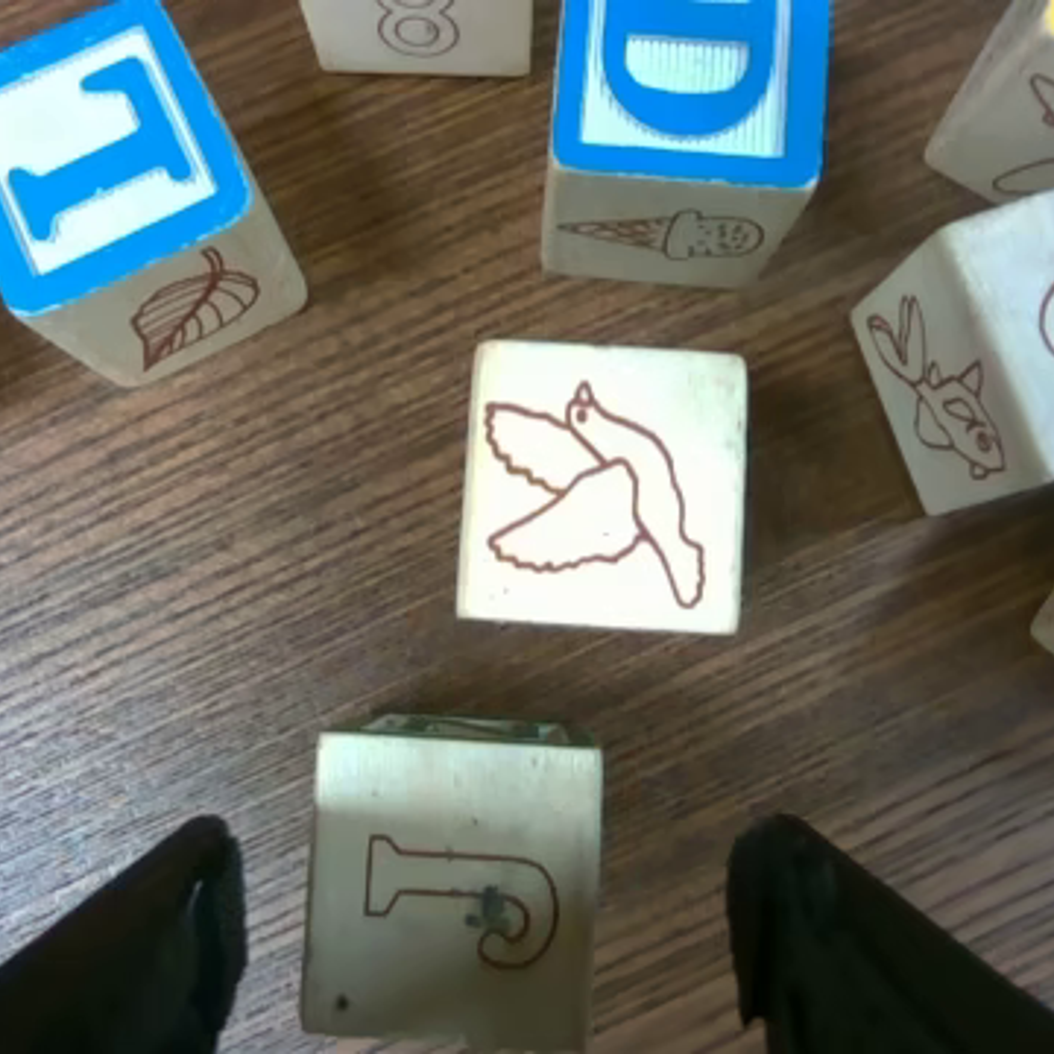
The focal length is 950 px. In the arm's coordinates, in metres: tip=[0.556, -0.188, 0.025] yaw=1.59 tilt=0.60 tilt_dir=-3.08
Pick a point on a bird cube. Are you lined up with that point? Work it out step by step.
Bird cube: pixel (604, 487)
Going straight down, the gripper lands at: (492, 865)
Error right in the image ≈ 0.012 m
Error up in the image ≈ 0.039 m
Image right, in the arm's axes = (cos(yaw), sin(yaw)) = (cos(1.59), sin(1.59)) = (-0.019, 1.000)
Image up, in the arm's axes = (-sin(yaw), cos(yaw)) = (-1.000, -0.019)
Move = error right × image right + error up × image up = 0.012 × (-0.019, 1.000) + 0.039 × (-1.000, -0.019) = (-0.039, 0.011) m
New position = tip + move = (0.556, -0.188) + (-0.039, 0.011) = (0.517, -0.177) m
Length of the move = √((-0.039)² + 0.011²) = 0.041 m
Lined up (within 0.02 m)? 0.041 ≥ 0.02, so no
